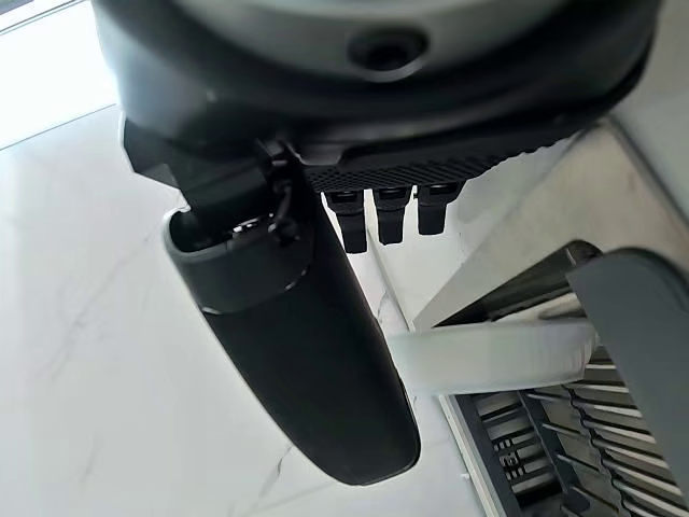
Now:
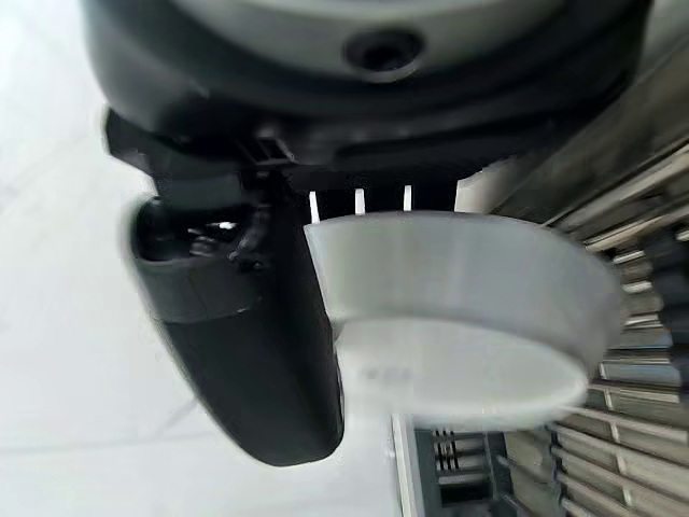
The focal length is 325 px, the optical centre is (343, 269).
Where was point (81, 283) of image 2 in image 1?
[159, 378]
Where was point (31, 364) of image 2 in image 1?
[135, 458]
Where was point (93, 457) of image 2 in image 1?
out of view
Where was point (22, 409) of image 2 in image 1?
[136, 500]
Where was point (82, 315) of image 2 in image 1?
[167, 405]
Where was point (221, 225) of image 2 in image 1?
moved
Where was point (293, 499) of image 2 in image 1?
out of view
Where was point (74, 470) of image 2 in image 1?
out of view
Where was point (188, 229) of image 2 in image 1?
on the gripper
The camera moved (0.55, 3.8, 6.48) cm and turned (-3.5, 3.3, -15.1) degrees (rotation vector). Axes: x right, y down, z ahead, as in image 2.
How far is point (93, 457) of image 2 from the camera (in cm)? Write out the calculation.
Same point in image 1: out of view, so can't triangulate
Depth ≈ 42.6 cm
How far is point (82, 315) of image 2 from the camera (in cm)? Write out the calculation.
Same point in image 1: (167, 405)
Lens distortion: small
Corrected for the turn = (167, 405) rotated by (3.5, -3.3, 15.1) degrees = (118, 334)
Shift in x = 118 - 82 = 36 px
Pixels from centre = 118 - 343 = -225 px
Depth = (focal length × move right - pixels from centre × move ahead) / shift = (325 × 0.55 - (-225) × 6.48) / 36 = (178.75 - (-1458)) / 36 = 1636.75 / 36 = 45.5 cm
